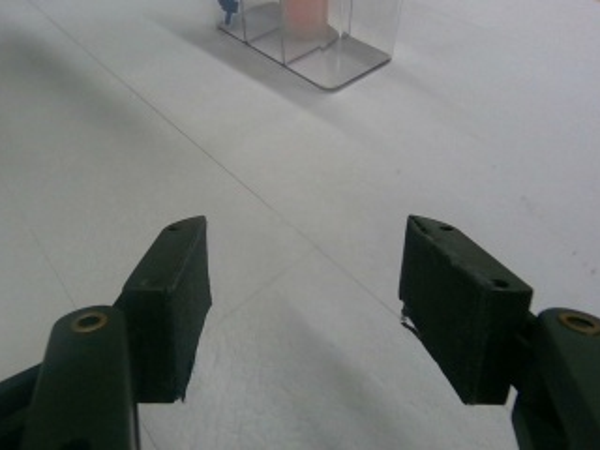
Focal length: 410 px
depth of pixel [164, 104]
about 244 millimeters
What's the depth to pixel [284, 203]?
about 192 millimeters
Estimate depth: pixel [119, 25].
about 312 millimeters
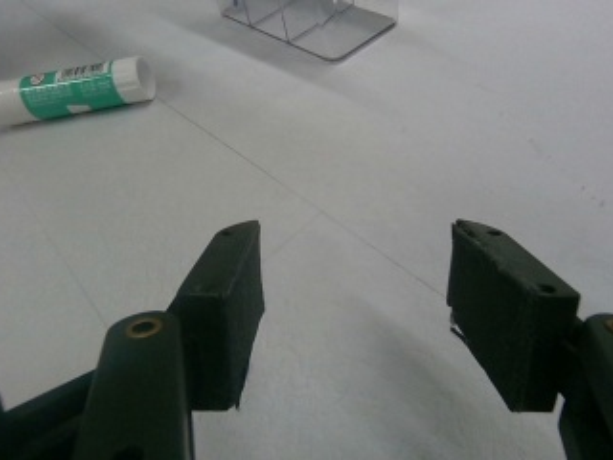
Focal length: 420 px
depth of pixel [376, 361]
about 135 millimeters
What's the depth to pixel [447, 399]?
about 124 millimeters
Estimate depth: pixel [395, 294].
about 148 millimeters
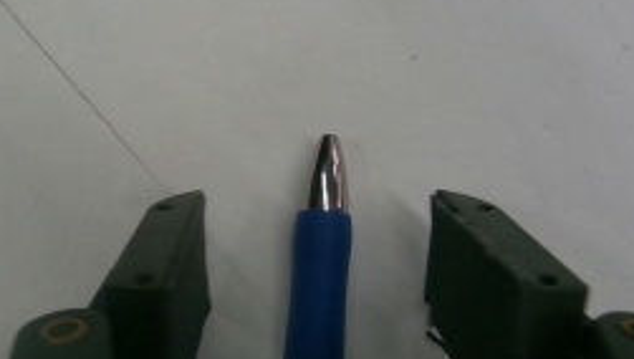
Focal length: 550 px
depth of the blue pen at [314, 307]
about 105 millimeters
What's the depth to pixel [342, 319]?
about 107 millimeters
Estimate depth: pixel [155, 18].
about 124 millimeters
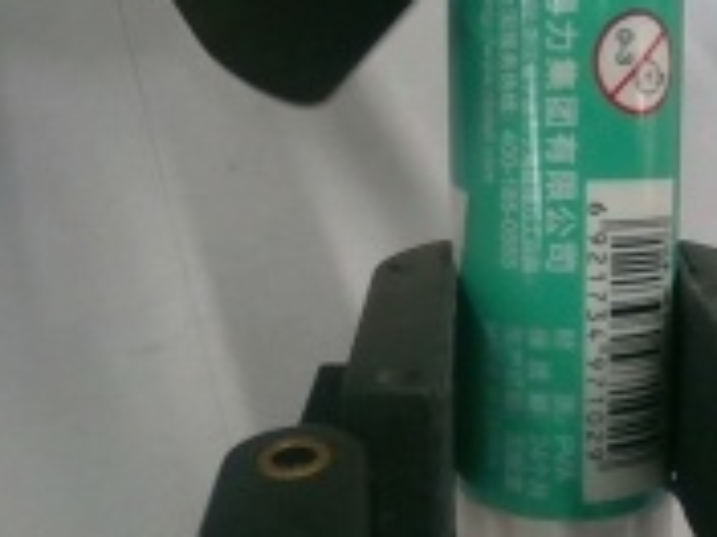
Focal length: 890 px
depth of the green label at [560, 189]
about 82 millimeters
What's the depth to pixel [600, 213]?
about 82 millimeters
Estimate depth: pixel [323, 34].
about 81 millimeters
